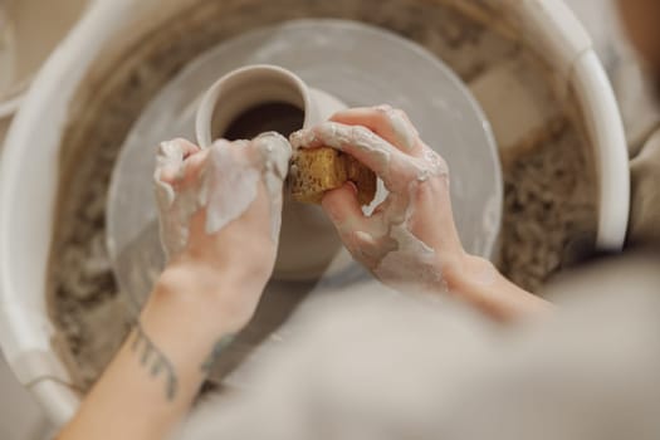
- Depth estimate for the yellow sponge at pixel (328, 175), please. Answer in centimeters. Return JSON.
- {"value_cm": 77.7}
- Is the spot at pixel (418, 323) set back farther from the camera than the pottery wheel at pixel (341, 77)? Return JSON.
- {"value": false}
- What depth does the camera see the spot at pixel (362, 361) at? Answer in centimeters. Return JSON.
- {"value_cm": 51.7}
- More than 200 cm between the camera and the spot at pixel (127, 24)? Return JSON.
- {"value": false}
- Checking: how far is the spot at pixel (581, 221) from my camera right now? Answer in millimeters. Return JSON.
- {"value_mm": 996}
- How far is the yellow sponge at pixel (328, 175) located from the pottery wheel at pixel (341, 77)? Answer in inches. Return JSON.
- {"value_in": 8.6}
